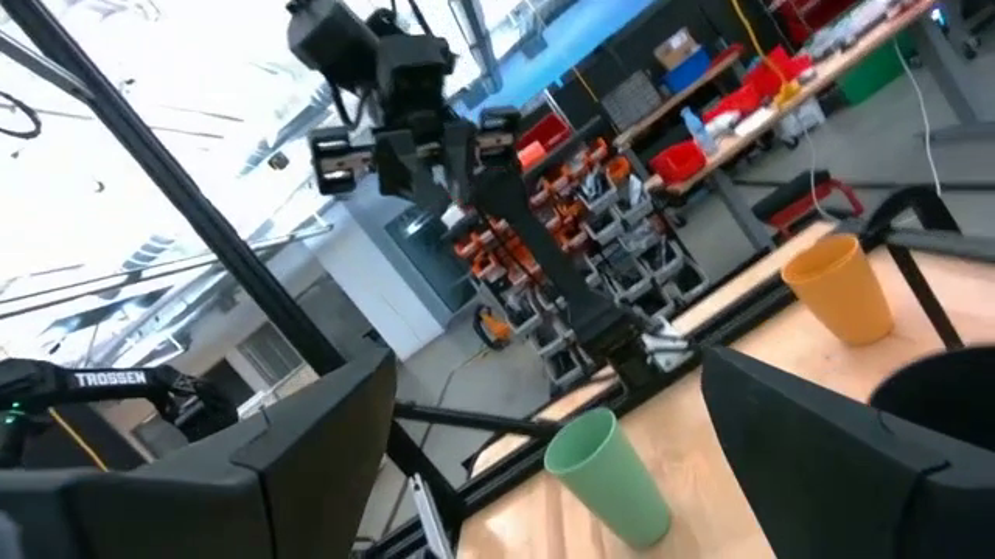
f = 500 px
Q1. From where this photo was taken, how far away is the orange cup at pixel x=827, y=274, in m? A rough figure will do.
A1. About 0.51 meters.

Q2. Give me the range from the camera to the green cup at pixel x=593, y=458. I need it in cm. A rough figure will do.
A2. About 46 centimeters.

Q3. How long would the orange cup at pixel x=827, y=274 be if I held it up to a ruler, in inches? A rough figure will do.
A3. About 5 inches.

